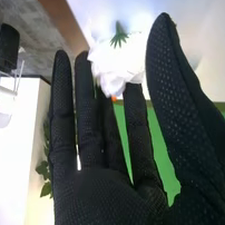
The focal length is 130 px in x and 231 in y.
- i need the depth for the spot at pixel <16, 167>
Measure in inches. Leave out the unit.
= 100.8
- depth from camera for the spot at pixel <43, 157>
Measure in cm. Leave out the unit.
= 279.1
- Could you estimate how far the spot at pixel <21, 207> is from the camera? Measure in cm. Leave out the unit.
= 244.4
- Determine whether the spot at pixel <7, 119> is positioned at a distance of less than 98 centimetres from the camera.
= nope
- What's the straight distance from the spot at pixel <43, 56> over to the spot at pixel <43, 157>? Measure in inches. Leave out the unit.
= 52.6
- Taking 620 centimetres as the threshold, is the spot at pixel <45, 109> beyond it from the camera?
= nope
